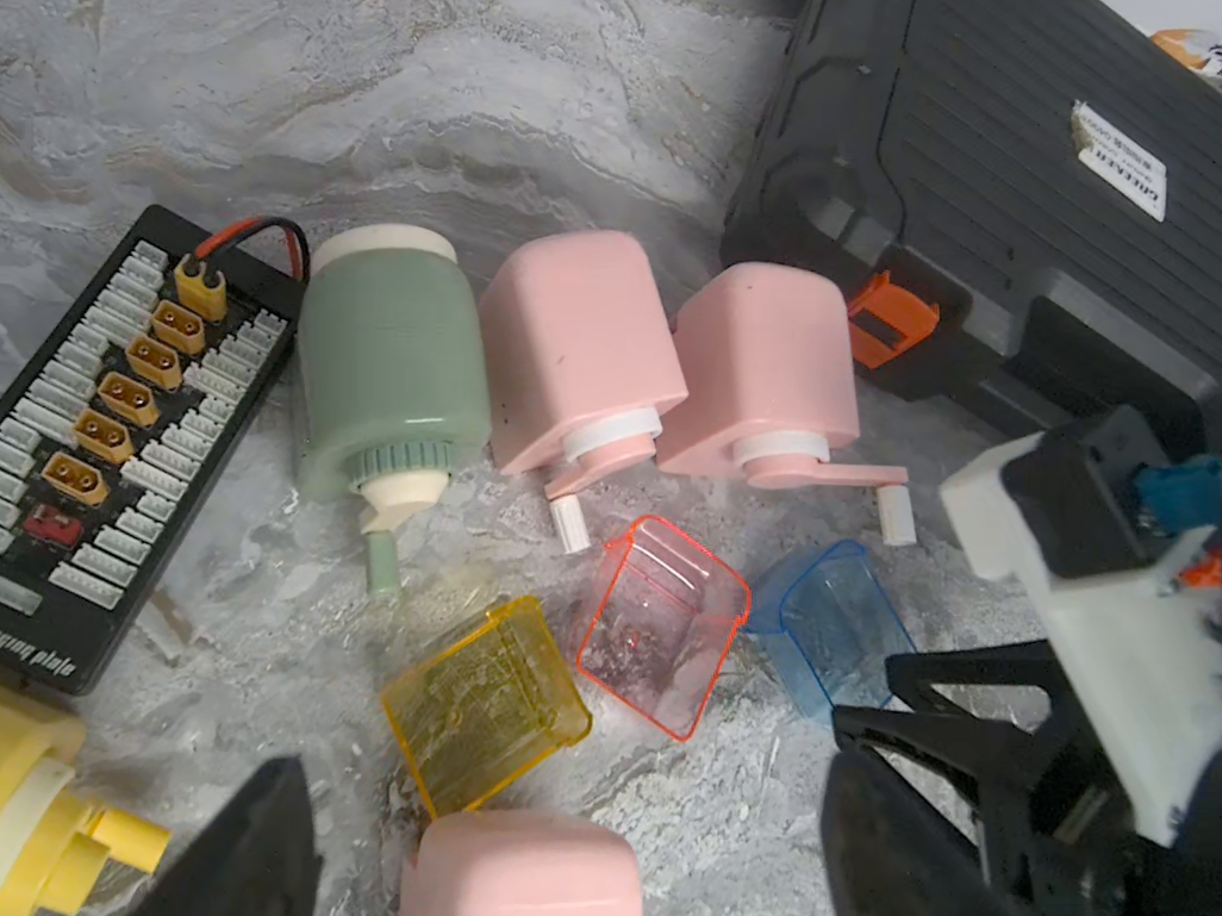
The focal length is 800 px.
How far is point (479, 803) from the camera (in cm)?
25.1
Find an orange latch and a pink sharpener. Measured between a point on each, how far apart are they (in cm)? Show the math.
Orange latch: at (893, 317), depth ~ 35.3 cm
Pink sharpener: at (759, 427), depth ~ 28.6 cm
Difference across the image ~ 8.5 cm
Depth difference = 35.3 - 28.6 = 6.7 cm
Total distance = sqrt(difference across the image**2 + depth difference**2) = sqrt(8.5**2 + 6.7**2) = 10.8 cm
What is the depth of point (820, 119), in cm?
35.6
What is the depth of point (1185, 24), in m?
0.65
